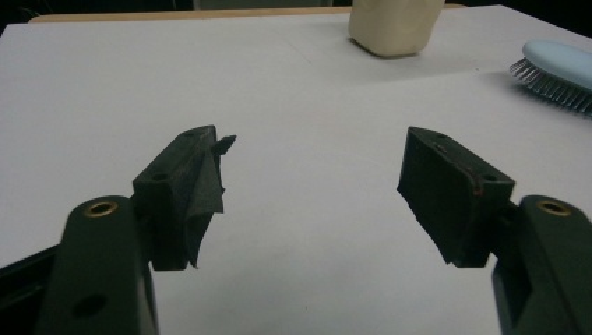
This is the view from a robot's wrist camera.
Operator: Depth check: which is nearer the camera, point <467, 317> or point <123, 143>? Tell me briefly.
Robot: Looks like point <467, 317>.
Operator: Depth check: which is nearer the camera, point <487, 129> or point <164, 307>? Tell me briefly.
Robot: Looks like point <164, 307>.
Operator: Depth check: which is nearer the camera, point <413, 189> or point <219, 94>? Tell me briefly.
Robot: Looks like point <413, 189>.
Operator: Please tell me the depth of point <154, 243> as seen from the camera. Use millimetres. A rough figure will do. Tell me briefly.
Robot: Somewhere near 79 mm.
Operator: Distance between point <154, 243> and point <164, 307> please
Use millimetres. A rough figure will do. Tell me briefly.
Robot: Around 65 mm.
